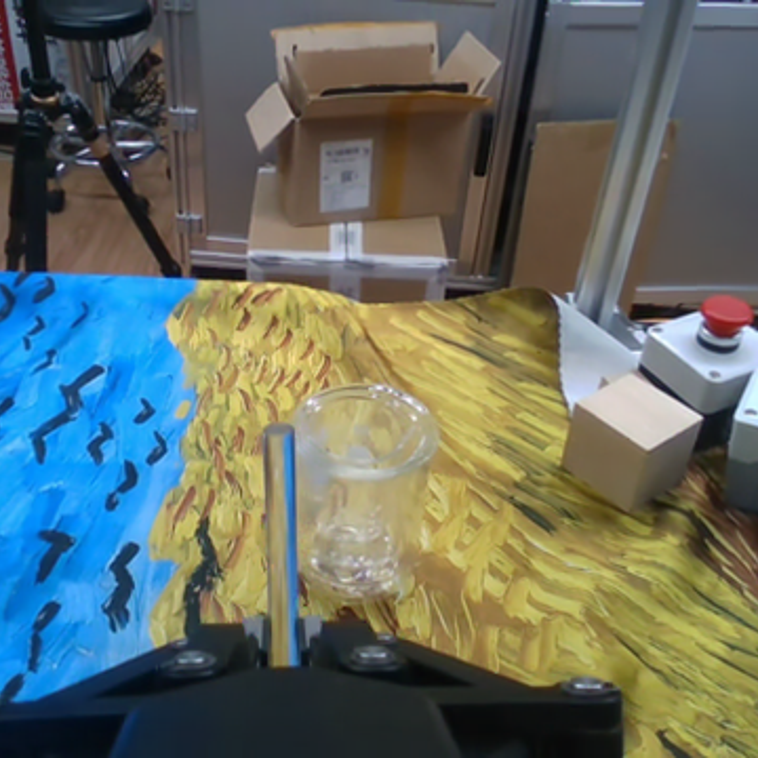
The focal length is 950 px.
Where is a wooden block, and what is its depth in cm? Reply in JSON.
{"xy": [632, 428], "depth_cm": 62.0}
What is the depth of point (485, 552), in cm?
60.6
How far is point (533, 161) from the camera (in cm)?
186.5
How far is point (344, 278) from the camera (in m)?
1.824
